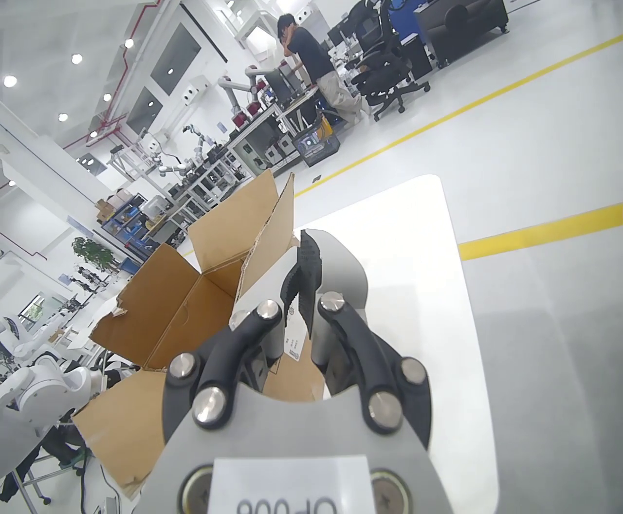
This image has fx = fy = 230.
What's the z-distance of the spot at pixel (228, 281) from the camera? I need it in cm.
The distance between the lens and the spot at pixel (228, 281) is 56 cm.

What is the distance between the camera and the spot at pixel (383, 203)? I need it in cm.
The camera is separated from the spot at pixel (383, 203) by 56 cm.

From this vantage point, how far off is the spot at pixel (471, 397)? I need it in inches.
From where the picture was taken, the spot at pixel (471, 397) is about 9 in away.

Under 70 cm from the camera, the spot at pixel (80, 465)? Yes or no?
no

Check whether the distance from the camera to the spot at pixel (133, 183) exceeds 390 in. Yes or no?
no

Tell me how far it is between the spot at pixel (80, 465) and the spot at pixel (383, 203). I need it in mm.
The segment joining the spot at pixel (80, 465) and the spot at pixel (383, 203) has a length of 2906 mm.

